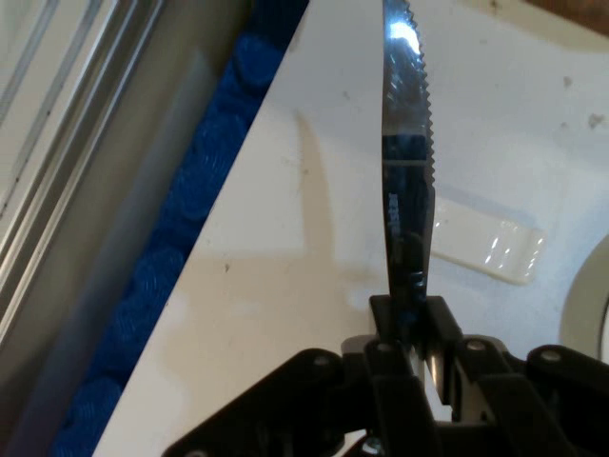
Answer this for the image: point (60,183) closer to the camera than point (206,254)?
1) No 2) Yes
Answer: 1
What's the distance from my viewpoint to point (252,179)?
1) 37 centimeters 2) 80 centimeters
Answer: 1
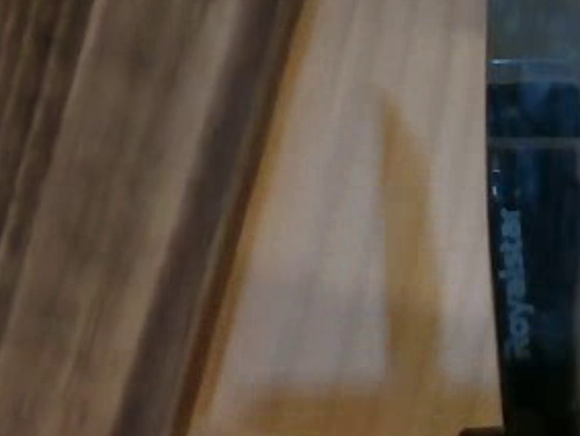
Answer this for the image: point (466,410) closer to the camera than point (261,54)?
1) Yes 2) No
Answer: 2
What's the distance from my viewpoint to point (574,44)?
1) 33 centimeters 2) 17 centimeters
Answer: 2
